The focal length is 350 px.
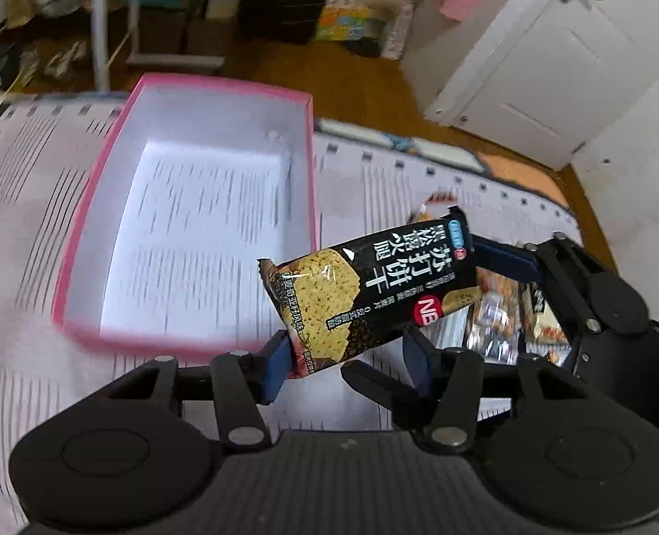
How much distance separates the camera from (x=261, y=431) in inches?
2.52

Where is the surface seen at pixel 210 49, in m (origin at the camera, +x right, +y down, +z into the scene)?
(-0.500, -0.884, 1.147)

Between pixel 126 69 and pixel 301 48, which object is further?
pixel 301 48

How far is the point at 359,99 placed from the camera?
4.237 ft

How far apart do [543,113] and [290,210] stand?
154.3cm

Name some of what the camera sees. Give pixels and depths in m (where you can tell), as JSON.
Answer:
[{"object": "patterned bed cover", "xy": [26, 211]}, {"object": "pink box", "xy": [311, 174], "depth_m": 0.325}, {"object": "black cracker packet", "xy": [369, 294], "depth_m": 0.143}]

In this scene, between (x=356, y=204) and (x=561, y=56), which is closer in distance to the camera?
(x=356, y=204)

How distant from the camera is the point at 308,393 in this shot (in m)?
0.33

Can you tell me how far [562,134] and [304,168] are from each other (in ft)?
5.67

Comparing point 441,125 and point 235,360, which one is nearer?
point 235,360

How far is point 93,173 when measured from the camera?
0.791 feet

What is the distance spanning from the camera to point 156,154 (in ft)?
1.26

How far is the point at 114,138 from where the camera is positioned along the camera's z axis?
267 mm

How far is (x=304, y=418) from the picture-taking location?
31.5 cm

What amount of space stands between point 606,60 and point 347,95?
1.23 m

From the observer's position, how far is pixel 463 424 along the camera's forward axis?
0.06m

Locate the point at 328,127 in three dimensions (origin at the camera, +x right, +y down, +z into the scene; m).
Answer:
(-0.003, -0.221, 0.517)

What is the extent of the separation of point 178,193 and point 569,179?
202.9cm
